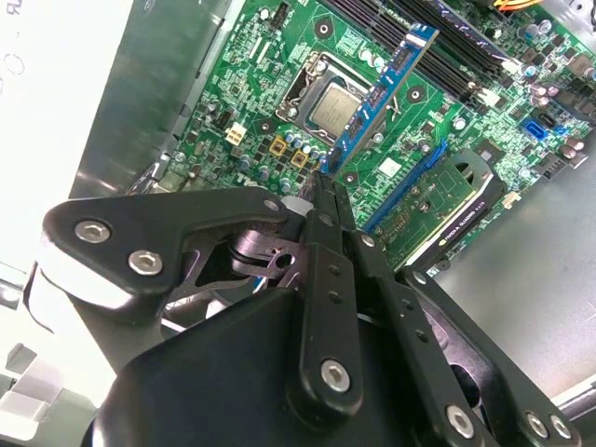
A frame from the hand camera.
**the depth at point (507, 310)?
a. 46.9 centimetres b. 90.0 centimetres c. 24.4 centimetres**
c.

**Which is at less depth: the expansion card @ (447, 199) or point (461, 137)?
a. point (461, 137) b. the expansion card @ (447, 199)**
b.

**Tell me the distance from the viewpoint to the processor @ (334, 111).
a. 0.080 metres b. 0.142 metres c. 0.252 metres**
c.

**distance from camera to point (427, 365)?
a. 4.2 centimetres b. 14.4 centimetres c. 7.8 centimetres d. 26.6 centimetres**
c.

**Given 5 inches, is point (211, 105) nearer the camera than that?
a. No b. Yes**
a.

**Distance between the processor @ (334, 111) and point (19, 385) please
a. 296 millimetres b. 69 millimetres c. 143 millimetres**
a.

